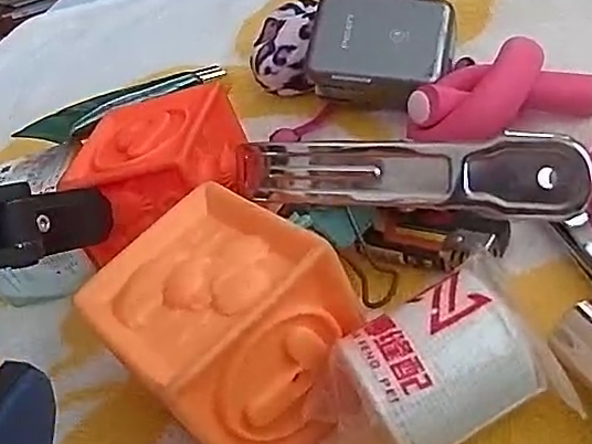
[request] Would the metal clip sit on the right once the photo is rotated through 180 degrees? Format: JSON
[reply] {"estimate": "no"}
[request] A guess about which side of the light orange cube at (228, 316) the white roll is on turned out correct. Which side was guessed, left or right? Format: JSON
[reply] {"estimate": "right"}
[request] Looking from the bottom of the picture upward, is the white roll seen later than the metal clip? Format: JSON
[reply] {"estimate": "no"}
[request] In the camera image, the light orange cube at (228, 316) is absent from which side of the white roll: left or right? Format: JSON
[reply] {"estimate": "right"}
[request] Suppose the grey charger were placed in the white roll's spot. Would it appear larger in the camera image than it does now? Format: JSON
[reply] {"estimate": "yes"}
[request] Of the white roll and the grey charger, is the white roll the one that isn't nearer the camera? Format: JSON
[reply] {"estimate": "no"}
